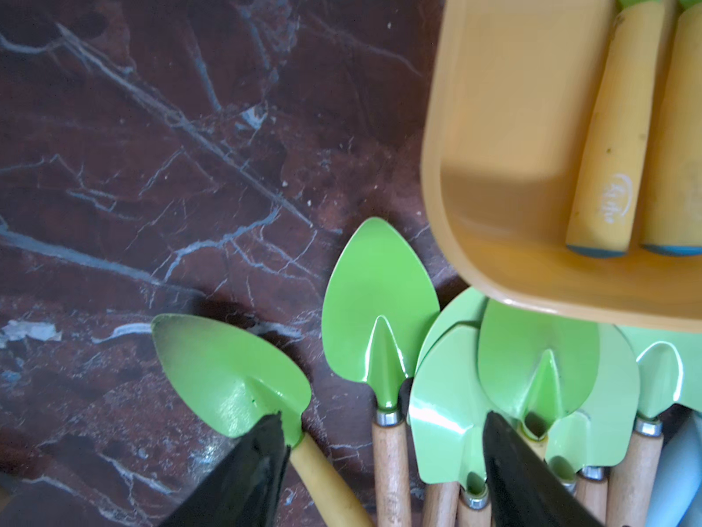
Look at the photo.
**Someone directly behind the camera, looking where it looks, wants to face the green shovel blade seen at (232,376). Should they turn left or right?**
left

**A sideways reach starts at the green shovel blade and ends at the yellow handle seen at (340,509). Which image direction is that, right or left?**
right

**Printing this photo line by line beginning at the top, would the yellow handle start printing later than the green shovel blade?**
yes

